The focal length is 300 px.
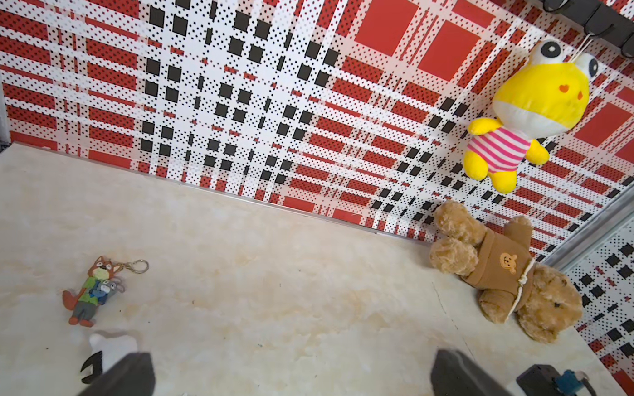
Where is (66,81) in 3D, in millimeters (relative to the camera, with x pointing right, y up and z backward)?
(-382, 166, -429)

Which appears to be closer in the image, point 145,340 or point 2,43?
point 145,340

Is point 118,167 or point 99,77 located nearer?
point 99,77

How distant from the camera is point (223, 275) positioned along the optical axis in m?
0.436

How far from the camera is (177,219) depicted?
0.473 metres

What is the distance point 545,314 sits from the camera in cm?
60.9

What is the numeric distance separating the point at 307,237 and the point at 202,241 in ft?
0.647

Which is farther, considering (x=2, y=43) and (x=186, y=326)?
(x=2, y=43)

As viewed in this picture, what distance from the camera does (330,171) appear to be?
2.043 ft

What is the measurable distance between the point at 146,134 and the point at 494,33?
1.909ft

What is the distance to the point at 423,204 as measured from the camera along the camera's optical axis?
2.339 ft

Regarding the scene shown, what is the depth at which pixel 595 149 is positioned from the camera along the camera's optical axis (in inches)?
26.08

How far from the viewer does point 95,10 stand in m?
0.383

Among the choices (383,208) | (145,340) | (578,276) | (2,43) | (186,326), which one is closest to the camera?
(145,340)

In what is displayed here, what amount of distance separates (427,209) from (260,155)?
0.401 metres

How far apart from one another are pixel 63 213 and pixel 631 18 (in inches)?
34.32

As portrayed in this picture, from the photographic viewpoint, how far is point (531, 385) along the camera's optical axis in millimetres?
309

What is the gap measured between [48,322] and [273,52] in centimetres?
42.6

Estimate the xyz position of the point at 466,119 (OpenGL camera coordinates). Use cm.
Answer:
(27.2, 13.5, -58.8)

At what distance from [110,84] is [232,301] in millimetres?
362

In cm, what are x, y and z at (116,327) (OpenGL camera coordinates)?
(-22.5, -13.6, -32.4)

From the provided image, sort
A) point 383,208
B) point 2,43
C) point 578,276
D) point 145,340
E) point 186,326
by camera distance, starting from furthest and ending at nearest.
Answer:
point 578,276 > point 383,208 > point 2,43 > point 186,326 > point 145,340

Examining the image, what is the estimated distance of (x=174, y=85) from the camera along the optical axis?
18.27 inches
